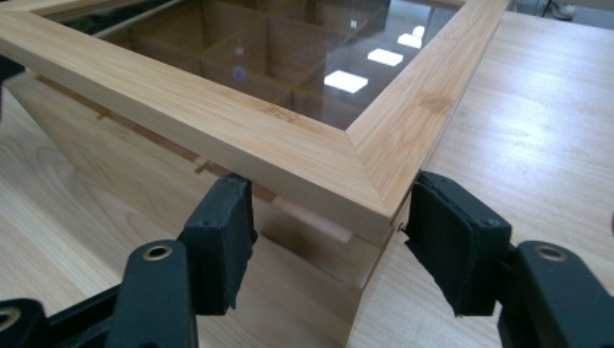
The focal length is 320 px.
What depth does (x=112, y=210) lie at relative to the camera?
21.1cm

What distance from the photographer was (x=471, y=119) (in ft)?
0.868

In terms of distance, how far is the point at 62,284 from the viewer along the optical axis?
179 mm

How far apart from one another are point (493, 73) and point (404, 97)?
26.7 centimetres

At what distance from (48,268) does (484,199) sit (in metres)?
0.276

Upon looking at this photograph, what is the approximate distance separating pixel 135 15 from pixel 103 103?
0.138 meters

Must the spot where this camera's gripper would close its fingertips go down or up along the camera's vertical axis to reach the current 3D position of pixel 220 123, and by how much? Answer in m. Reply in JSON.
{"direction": "up", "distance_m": 0.021}

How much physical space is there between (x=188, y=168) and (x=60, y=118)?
113mm

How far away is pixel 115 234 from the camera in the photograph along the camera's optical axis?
0.654 feet

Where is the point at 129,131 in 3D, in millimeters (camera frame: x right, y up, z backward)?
(-76, 18, -134)

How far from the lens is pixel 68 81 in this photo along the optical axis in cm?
13.2

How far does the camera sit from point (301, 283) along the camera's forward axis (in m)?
0.113

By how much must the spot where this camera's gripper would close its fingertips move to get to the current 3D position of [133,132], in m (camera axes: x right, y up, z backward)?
(-0.082, 0.024, -0.020)

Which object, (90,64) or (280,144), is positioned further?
(90,64)

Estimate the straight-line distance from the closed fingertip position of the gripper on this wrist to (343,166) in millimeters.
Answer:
33

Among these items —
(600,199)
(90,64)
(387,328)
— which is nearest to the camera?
(90,64)

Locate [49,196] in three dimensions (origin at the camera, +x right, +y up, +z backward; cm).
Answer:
(-18.2, -1.6, -22.1)

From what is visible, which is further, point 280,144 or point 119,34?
point 119,34

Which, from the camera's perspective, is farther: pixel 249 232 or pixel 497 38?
pixel 497 38

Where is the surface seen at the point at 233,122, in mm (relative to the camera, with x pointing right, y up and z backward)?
(-21, 15, -92)

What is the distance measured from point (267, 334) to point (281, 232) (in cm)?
9.0

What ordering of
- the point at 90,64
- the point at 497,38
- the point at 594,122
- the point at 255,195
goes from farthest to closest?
the point at 497,38 → the point at 594,122 → the point at 90,64 → the point at 255,195

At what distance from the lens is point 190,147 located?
0.098m

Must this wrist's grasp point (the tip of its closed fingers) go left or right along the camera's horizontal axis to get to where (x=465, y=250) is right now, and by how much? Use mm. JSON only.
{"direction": "right", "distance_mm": 26}

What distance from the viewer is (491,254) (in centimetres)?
6.8

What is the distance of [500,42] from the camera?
35.2cm

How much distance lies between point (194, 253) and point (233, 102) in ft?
0.166
